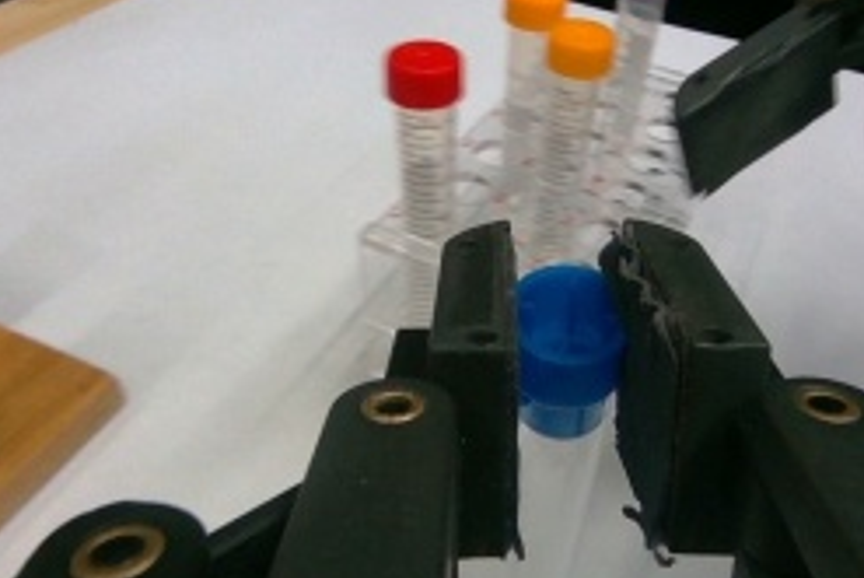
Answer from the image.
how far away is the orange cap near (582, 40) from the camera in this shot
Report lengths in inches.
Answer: 8.9 inches
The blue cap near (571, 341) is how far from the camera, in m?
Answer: 0.089 meters
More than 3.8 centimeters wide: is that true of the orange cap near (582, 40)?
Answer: no
